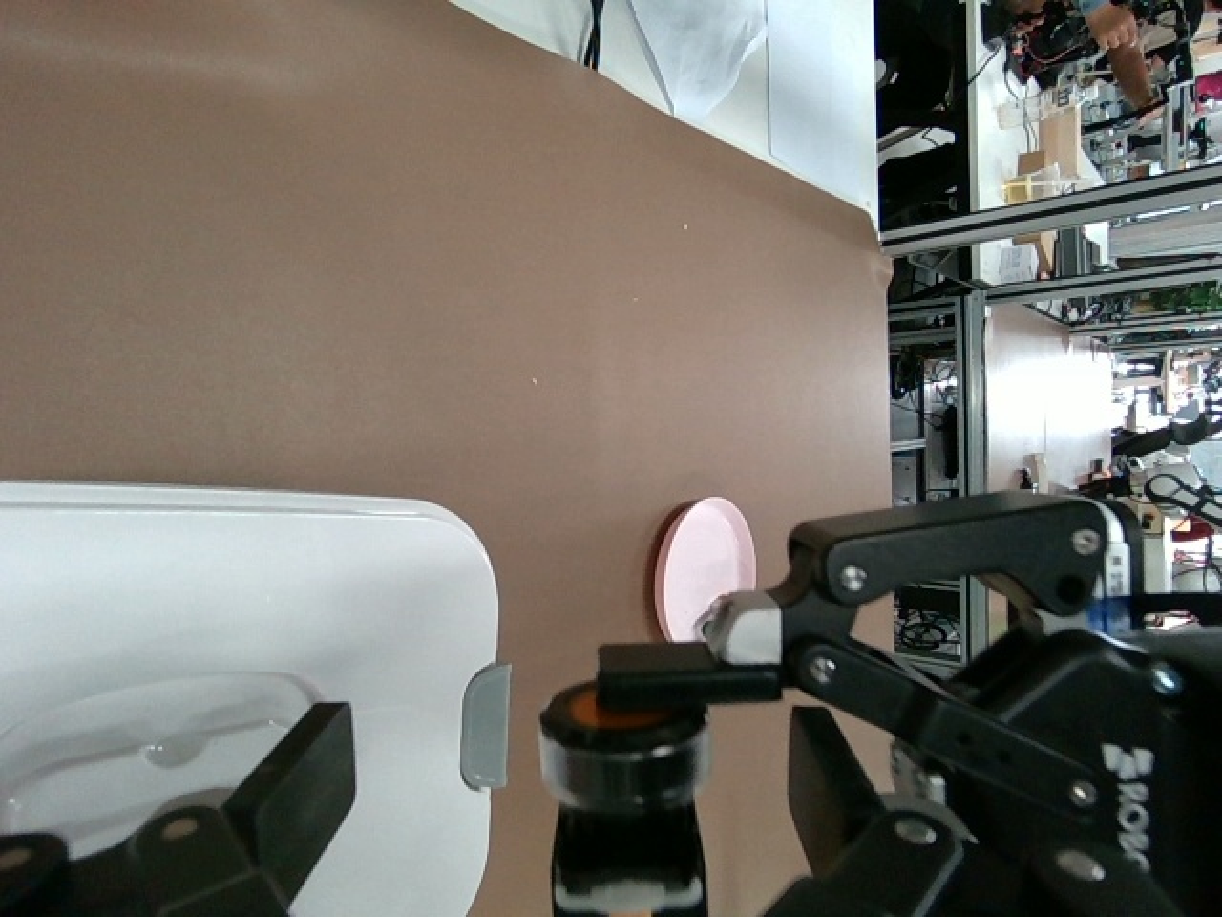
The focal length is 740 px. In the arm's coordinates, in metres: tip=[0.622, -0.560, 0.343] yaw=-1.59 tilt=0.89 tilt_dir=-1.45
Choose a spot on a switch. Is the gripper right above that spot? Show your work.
Switch: at (621, 742)
Going straight down, the gripper lands at: (209, 639)
Gap right in the picture ≈ 0.016 m
Gap up in the picture ≈ -0.003 m
Picture right, in the arm's axes = (cos(yaw), sin(yaw)) = (cos(-1.59), sin(-1.59)) = (-0.019, -1.000)
Picture up, in the arm's axes = (-sin(yaw), cos(yaw)) = (1.000, -0.019)
Move = gap right × picture right + gap up × picture up = 0.016 × (-0.019, -1.000) + (-0.003) × (1.000, -0.019) = (-0.003, -0.016) m
Target = tip + move = (0.622, -0.560) + (-0.003, -0.016) = (0.619, -0.576) m
Length of the move = √((-0.003)² + (-0.016)²) = 0.016 m
Lined up (within 0.02 m)? 0.016 < 0.02, so yes
